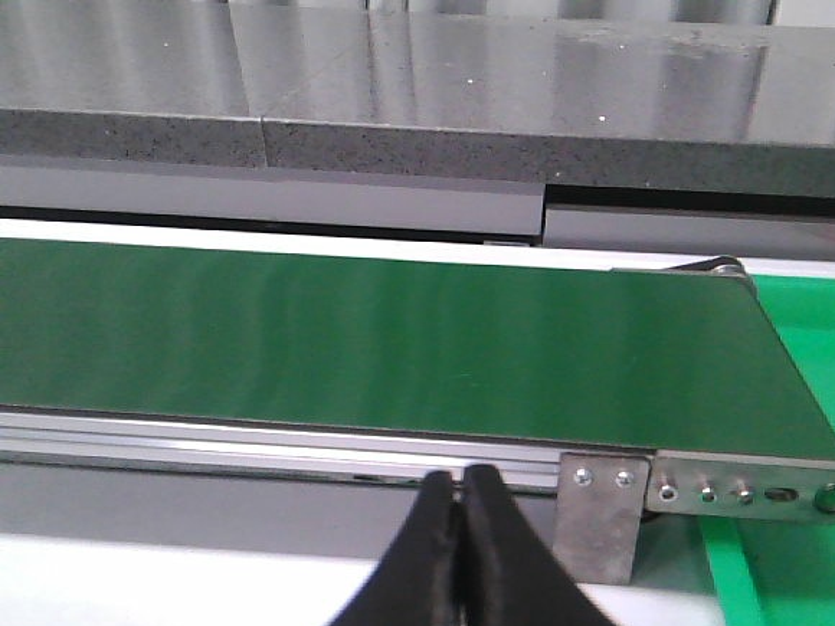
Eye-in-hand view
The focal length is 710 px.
### Whether the green tray located at (821, 600) is to the gripper's right.
Yep

### teleop check: sideways distance from claw to the metal bracket located at (599, 488)? Tell me briefly.
My estimate is 52 mm right.

### fingertips to the metal bracket located at (599, 488), forward component along the approach axis only? Tell me briefly.
About 138 mm.

### How much do I need to move up or down, in my own frame, to center the gripper on the green tray located at (821, 600)? Tell me briefly.
Nudge it 137 mm down.

### Distance from the jaw tips to the green tray located at (821, 600) along the approach axis? Tell me briefly.
139 mm forward.

